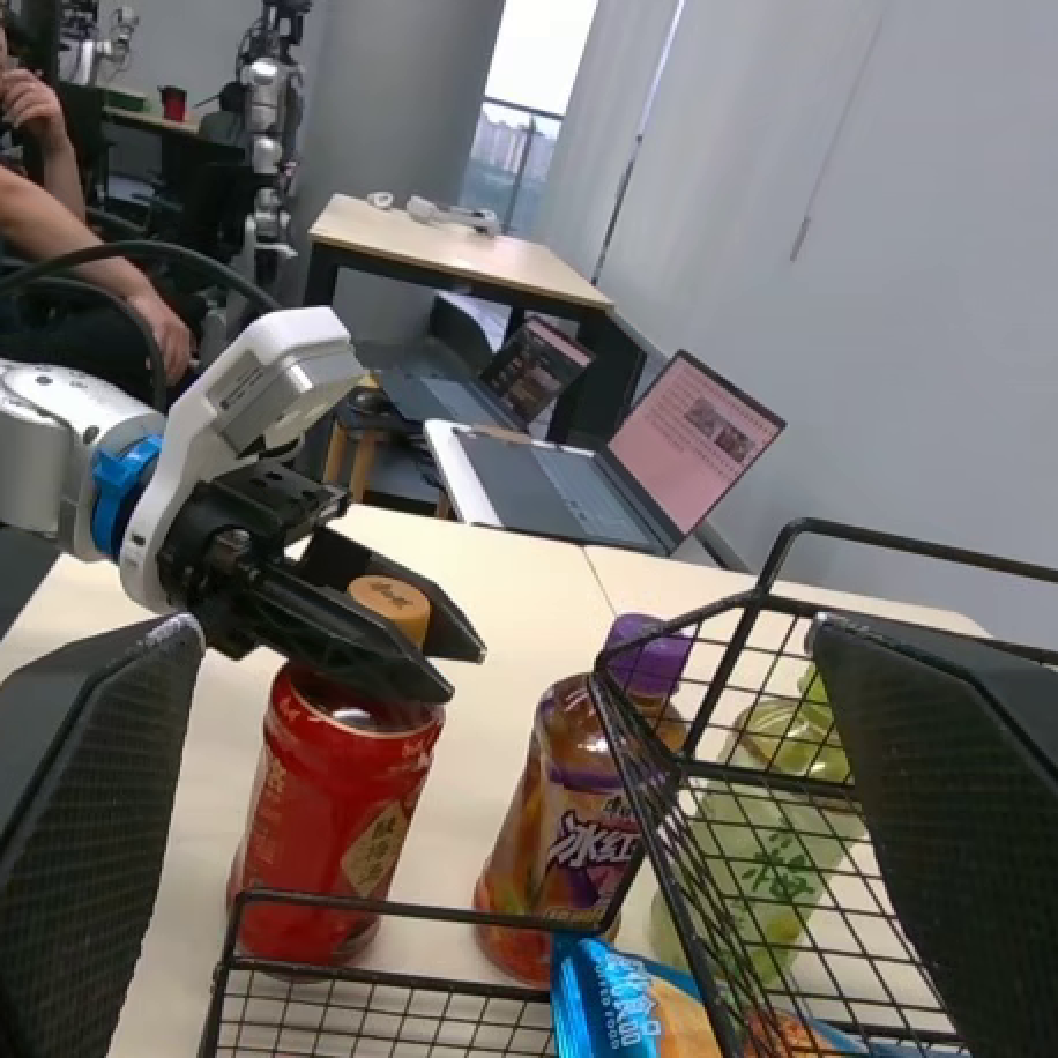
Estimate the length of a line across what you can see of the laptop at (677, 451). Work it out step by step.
True span ≈ 34.4 cm
Edge pixels: (498, 515), (777, 416)
Apparent span = sqrt((777 - 498)^2 + (515 - 416)^2) = 296 px
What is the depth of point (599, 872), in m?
0.308
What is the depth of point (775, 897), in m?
0.317
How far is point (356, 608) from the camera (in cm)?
27.0
